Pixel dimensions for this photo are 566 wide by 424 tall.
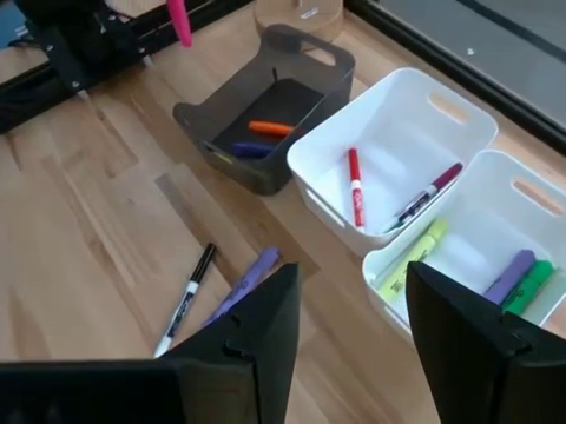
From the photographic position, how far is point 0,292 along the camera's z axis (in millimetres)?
457

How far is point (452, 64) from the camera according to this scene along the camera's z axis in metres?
0.508

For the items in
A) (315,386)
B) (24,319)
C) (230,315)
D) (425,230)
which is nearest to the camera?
(230,315)

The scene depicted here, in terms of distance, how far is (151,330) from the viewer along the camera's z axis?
0.409 meters

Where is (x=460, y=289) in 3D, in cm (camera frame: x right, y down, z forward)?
(4.0, 1.7, 8.3)

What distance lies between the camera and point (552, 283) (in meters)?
0.343

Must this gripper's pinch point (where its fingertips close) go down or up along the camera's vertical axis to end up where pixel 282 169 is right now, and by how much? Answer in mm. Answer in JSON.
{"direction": "up", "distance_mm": 67}

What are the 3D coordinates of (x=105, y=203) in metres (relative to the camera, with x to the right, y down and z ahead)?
(-0.219, -0.011, 0.498)

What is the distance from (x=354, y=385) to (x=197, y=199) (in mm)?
277

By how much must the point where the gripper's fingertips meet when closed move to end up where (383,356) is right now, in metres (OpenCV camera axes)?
(0.076, 0.120, 0.252)

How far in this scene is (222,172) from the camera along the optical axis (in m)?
0.494

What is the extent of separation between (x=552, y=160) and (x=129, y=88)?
589 mm

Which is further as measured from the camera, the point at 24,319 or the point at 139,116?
the point at 139,116

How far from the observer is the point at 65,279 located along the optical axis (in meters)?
0.453

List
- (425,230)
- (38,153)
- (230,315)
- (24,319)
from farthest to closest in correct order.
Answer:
(38,153) → (24,319) → (425,230) → (230,315)

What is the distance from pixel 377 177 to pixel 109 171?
1.137 ft

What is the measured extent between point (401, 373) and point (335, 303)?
9.2 centimetres

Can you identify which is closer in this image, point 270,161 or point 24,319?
point 270,161

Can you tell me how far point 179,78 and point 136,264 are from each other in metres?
0.296

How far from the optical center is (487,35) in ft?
5.783

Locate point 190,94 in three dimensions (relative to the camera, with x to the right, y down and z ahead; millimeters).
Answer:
(-133, -170, 571)

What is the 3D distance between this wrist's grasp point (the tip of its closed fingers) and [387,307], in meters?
0.232

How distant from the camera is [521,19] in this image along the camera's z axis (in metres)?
1.782

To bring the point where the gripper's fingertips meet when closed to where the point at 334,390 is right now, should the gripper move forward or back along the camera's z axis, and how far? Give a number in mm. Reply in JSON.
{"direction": "forward", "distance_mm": 245}

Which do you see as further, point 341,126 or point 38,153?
point 38,153

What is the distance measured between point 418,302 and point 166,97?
556 millimetres

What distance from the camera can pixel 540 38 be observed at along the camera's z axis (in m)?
1.707
